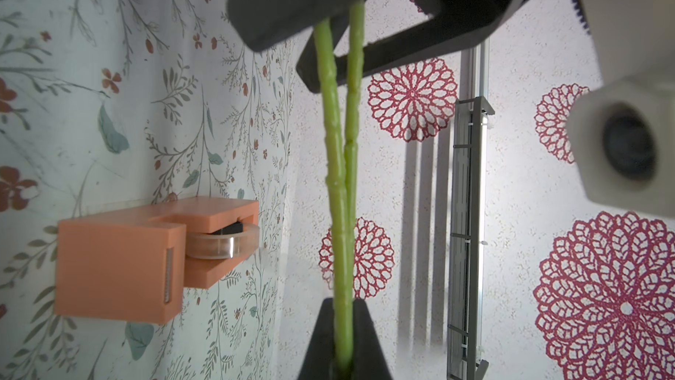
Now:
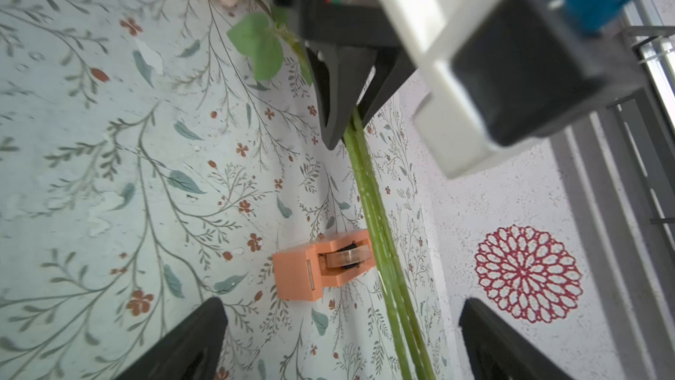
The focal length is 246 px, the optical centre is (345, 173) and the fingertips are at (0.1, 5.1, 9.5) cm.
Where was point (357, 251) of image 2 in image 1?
[241, 239]
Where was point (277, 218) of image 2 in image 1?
[93, 149]
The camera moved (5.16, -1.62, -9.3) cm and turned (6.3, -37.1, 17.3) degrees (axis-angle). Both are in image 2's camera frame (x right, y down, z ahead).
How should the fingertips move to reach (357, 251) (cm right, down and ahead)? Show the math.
Match in image 1: (241, 239)
Lens distortion: small
Without the rotation = (241, 239) rotated by (-6.3, 37.1, -17.3) degrees = (433, 271)
Disparity in x = 433 − 357 = 76 px
Pixels from centre = 433 − 345 = 88 px
Depth = (focal length × move right − pixels from centre × move ahead) / disparity = (246 × 5.16 − 88 × (-9.3)) / 76 = (1269.36 − (-818.4)) / 76 = 2087.76 / 76 = 27.5 cm
Right of the camera ≈ 1.3 cm
Down from the camera ≈ 8.2 cm
Offset = (right, down, depth) − fingertips = (1.3, 8.2, 27.5) − (0.1, 5.1, 9.5) = (1.2, 3.1, 18.0) cm
Would closing now pinch that exact spot? no
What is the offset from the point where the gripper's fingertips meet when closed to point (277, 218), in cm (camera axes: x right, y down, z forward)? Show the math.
Match in image 1: (93, 149)
Lens distortion: small
Without the rotation = (93, 149) rotated by (-6.3, 37.1, -17.3) degrees = (312, 214)
Disparity in x = 312 − 277 = 35 px
Pixels from centre = 312 − 345 = -33 px
Depth = (focal length × move right − pixels from centre × move ahead) / disparity = (246 × 5.16 − (-33) × (-9.3)) / 35 = (1269.36 − 306.9) / 35 = 962.46 / 35 = 27.5 cm
Right of the camera ≈ -7.5 cm
Down from the camera ≈ 4.8 cm
Offset = (right, down, depth) − fingertips = (-7.5, 4.8, 27.5) − (0.1, 5.1, 9.5) = (-7.6, -0.3, 18.0) cm
Would closing now pinch that exact spot? no
